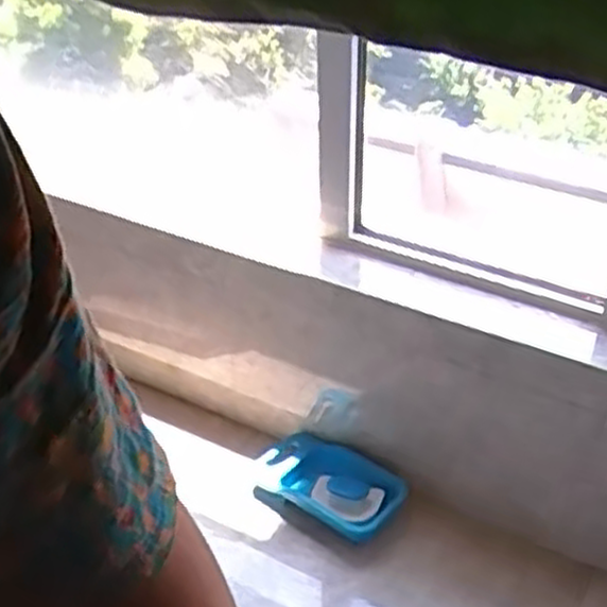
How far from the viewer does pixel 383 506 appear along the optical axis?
60.90 inches

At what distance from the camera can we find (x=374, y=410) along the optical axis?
1.70m

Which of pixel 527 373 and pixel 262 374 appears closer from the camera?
pixel 527 373

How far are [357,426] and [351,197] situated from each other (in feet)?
1.59

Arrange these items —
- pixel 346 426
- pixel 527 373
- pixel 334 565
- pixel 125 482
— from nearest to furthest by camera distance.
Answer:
1. pixel 125 482
2. pixel 527 373
3. pixel 334 565
4. pixel 346 426

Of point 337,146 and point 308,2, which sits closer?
point 308,2

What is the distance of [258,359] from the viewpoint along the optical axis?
5.835 ft

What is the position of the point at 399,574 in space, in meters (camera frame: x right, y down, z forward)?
(0.182, 0.519, 1.509)

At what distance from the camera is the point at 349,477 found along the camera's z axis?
5.384ft

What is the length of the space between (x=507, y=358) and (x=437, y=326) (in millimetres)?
145

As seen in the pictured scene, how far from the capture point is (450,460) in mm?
1599

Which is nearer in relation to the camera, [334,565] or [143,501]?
[143,501]

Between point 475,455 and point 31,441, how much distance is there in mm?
1401

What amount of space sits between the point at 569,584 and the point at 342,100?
3.290 ft

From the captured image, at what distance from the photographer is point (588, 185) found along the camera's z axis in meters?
1.54

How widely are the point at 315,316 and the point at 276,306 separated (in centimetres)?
8.8

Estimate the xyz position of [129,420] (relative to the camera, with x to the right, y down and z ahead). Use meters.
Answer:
(-0.062, 0.042, 0.296)

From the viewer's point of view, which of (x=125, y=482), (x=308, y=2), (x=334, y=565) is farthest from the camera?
(x=334, y=565)

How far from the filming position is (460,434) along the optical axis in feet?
5.14

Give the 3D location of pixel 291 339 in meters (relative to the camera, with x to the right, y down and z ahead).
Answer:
(-0.024, 0.076, 1.713)

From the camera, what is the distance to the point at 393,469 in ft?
5.46

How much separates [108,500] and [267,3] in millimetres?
197

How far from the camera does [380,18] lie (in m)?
0.32
